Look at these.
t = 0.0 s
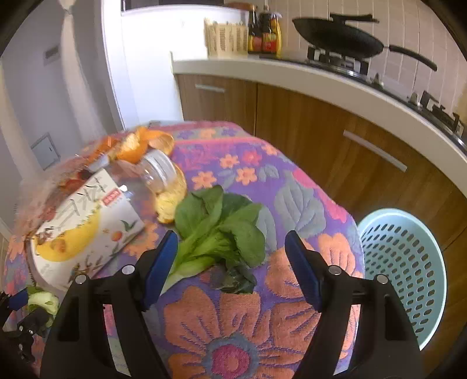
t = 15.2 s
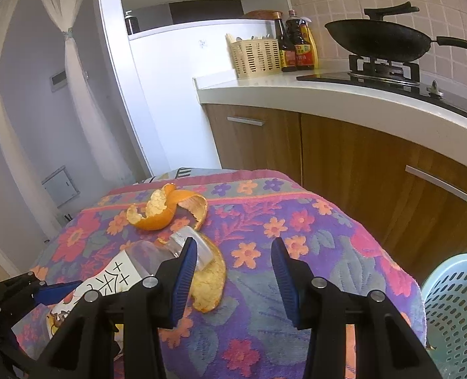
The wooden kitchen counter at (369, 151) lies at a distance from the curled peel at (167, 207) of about 32.1 centimetres.
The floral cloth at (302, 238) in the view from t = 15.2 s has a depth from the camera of 19.1 centimetres.
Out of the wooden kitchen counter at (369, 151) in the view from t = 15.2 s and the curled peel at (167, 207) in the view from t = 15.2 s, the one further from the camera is the wooden kitchen counter.
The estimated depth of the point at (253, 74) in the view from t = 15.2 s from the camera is 62.6 centimetres.
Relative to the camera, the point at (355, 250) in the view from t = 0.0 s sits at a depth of 14.0 centimetres.
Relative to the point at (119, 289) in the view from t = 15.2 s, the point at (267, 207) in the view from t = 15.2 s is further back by 12.6 centimetres.
